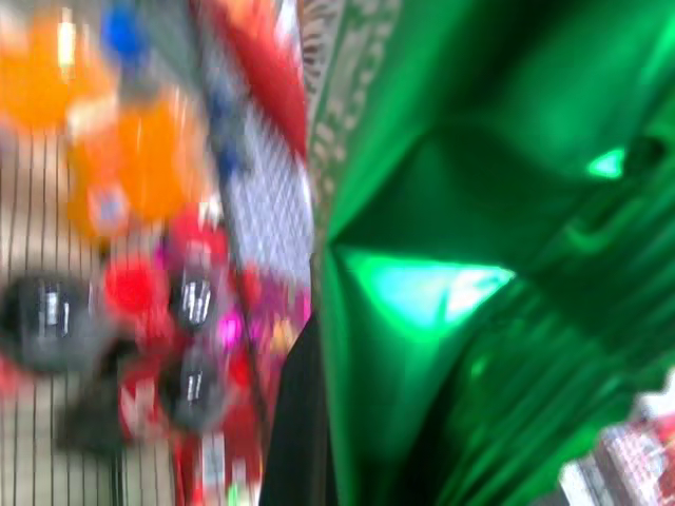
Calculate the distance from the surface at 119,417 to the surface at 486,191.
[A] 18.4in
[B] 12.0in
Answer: [B] 12.0in
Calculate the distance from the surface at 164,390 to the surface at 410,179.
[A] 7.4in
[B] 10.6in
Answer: [B] 10.6in
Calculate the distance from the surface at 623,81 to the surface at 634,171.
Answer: 0.3in
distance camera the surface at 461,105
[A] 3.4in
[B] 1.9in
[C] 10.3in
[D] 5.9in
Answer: [B] 1.9in
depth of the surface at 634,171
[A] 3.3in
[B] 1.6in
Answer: [B] 1.6in
